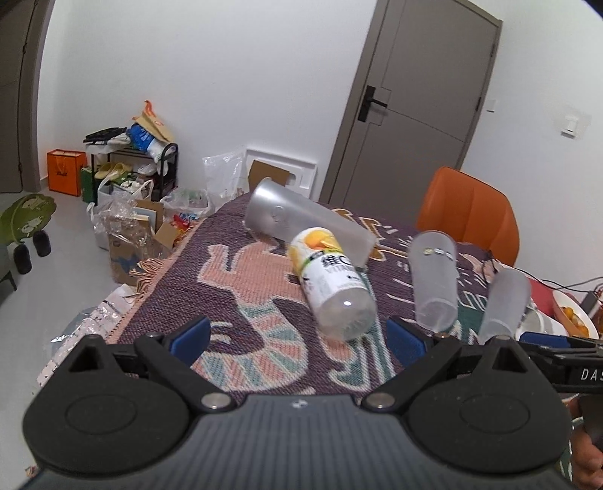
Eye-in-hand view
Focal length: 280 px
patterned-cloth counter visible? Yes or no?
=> yes
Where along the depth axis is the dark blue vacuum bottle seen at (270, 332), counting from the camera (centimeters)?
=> The camera can't see the dark blue vacuum bottle from here.
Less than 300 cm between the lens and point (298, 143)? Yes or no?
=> yes
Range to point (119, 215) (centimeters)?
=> About 99.6 cm.
